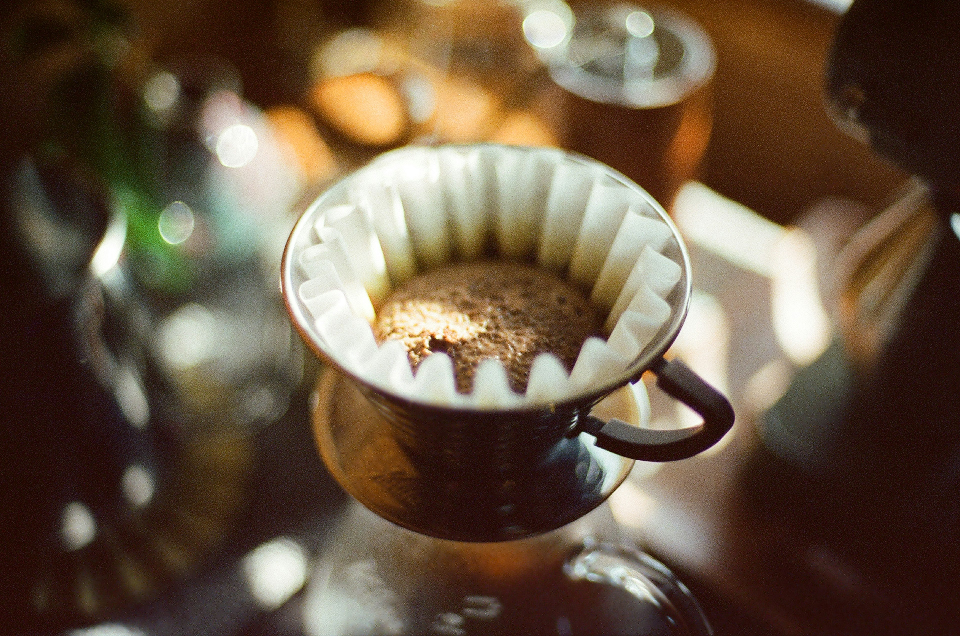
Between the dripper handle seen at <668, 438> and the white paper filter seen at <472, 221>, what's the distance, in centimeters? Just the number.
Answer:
9.9
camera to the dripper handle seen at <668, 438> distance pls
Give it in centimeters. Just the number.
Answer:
22.7
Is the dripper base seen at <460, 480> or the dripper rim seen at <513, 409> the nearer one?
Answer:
dripper rim
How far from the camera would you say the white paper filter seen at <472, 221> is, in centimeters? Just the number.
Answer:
28.2
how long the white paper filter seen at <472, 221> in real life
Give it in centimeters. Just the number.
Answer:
11.8
